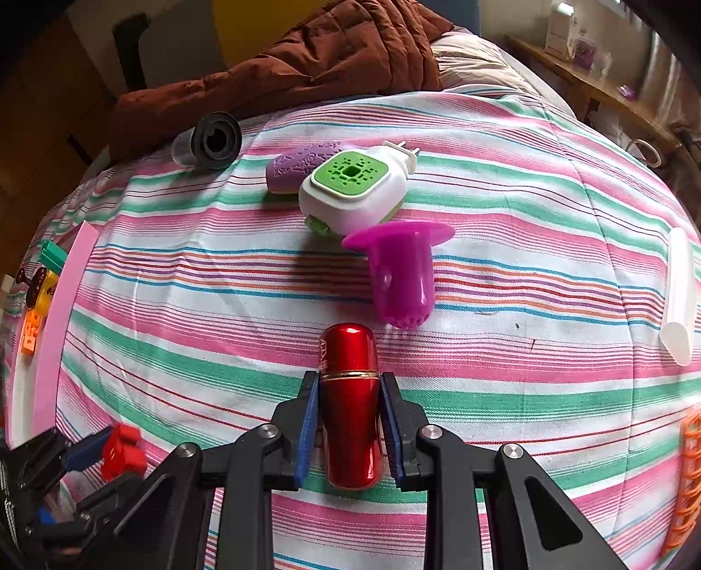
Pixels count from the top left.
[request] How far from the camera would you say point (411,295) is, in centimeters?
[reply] The camera is 12.0 cm from point (411,295).
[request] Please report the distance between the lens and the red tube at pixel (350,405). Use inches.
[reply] The depth is 3.9 in.
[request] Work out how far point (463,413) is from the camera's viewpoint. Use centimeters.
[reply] The camera is 11.2 cm from point (463,413).
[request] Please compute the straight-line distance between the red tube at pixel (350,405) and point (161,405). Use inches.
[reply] About 4.9 in, straight-line.
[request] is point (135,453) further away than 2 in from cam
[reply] yes
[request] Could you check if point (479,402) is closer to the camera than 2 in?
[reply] no
